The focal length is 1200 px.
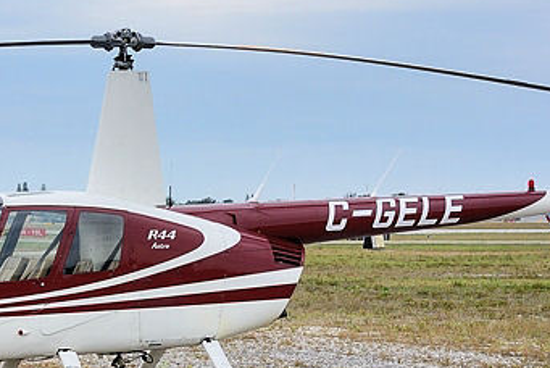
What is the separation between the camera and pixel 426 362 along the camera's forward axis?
16.0 meters

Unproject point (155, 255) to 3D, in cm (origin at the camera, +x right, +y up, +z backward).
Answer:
(-120, -73, -1211)

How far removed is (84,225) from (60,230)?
255 millimetres

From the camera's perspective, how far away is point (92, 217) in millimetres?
11825

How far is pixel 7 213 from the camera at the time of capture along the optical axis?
1151cm

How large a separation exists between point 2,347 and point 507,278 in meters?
23.6

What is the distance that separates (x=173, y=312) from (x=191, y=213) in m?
1.12

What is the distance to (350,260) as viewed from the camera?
43.6m

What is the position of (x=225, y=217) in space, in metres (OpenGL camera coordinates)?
(-0.54, -0.36, -13.01)

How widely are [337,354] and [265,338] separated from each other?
7.22 feet

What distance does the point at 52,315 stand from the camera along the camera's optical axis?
37.8ft

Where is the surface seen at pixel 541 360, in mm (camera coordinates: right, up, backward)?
(3419, -2294, -16091)

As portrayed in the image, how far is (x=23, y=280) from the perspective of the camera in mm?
11440

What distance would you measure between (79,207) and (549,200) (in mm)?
6543

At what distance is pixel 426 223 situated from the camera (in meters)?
14.5

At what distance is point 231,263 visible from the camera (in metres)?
12.6

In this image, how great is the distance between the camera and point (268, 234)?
43.3 ft

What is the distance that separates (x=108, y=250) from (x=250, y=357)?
512cm
